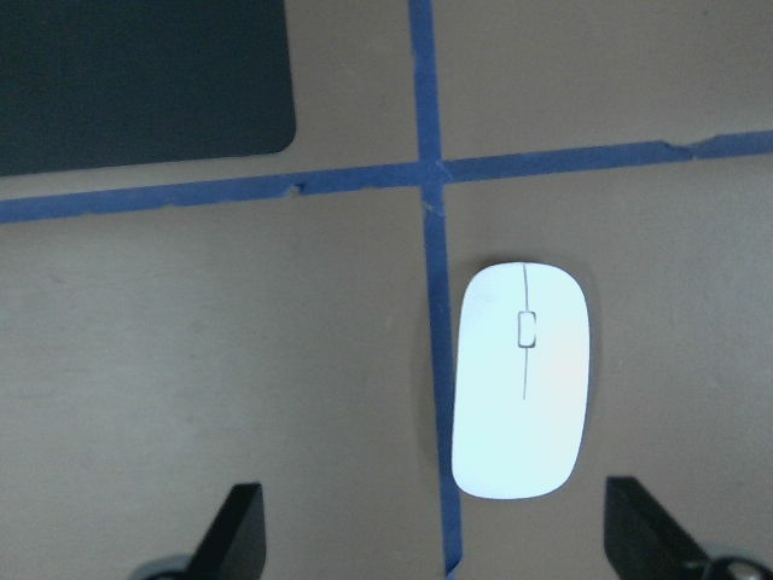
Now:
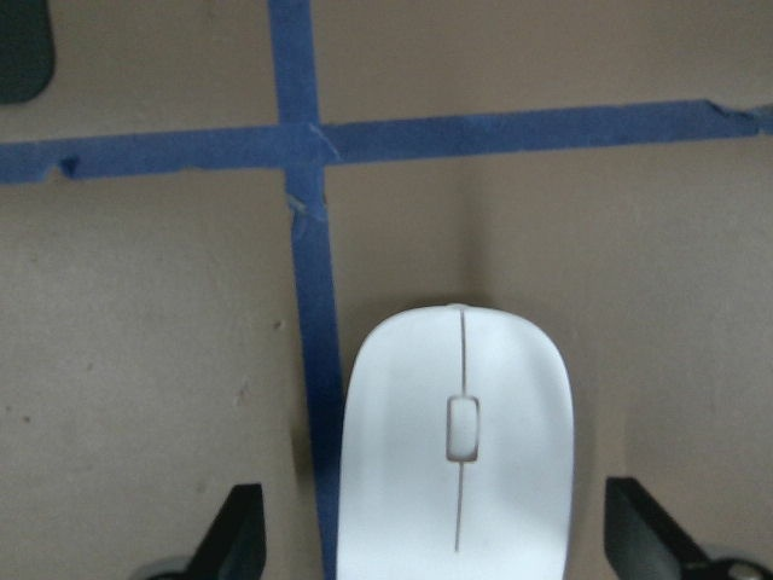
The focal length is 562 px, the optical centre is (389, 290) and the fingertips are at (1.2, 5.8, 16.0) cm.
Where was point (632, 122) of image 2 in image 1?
[619, 154]
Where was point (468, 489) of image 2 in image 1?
[531, 363]
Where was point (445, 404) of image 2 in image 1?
[516, 315]
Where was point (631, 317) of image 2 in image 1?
[622, 267]
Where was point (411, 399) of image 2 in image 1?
[495, 314]
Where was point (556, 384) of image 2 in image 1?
[579, 306]
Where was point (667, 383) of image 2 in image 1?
[644, 307]
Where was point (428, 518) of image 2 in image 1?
[507, 381]
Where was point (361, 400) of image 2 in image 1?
[467, 316]
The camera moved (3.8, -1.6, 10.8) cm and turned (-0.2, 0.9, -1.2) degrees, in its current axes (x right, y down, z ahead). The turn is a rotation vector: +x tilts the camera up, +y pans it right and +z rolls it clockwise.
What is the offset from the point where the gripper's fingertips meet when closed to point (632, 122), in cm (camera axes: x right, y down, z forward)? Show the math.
In image 1: (619, 154)
Lens distortion: small
With the camera's turn undone = (619, 154) rotated by (0.2, -0.9, 1.2) degrees = (612, 158)
Parallax in y = 158 - 122 = 36 px
Pixels from centre = 158 - 290 = -132 px
Depth = (focal length · move down - pixels from centre · move ahead) / parallax = (562 · (-1.6) - (-132) · 10.8) / 36 = (-899.2 - (-1425.6)) / 36 = 526.4 / 36 = 14.6 cm
Right of the camera = (x - centre x) · depth / focal length = (632 - 389) · 14.6 / 562 = 6.3 cm
Down from the camera = (y - centre y) · depth / focal length = (122 - 290) · 14.6 / 562 = -4.4 cm
From the fingertips = (right, down, depth) - fingertips = (6.3, -4.4, 14.6) - (1.2, 5.8, 16.0) = (5.1, -10.2, -1.4) cm
Would the fingertips close on that exact spot? no
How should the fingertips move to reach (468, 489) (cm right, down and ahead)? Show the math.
In image 1: (531, 363)
Lens distortion: small
With the camera's turn undone = (531, 363) rotated by (0.2, -0.9, 1.2) degrees = (520, 364)
Parallax in y = 364 - 489 = -125 px
Pixels from centre = 364 - 290 = 74 px
Depth = (focal length · move down - pixels from centre · move ahead) / parallax = (562 · (-1.6) - 74 · 10.8) / (-125) = (-899.2 - 799.2) / (-125) = -1698.4 / (-125) = 13.6 cm
Right of the camera = (x - centre x) · depth / focal length = (468 - 389) · 13.6 / 562 = 1.9 cm
Down from the camera = (y - centre y) · depth / focal length = (489 - 290) · 13.6 / 562 = 4.8 cm
From the fingertips = (right, down, depth) - fingertips = (1.9, 4.8, 13.6) - (1.2, 5.8, 16.0) = (0.7, -1.0, -2.4) cm
Would the fingertips close on that exact spot? maybe
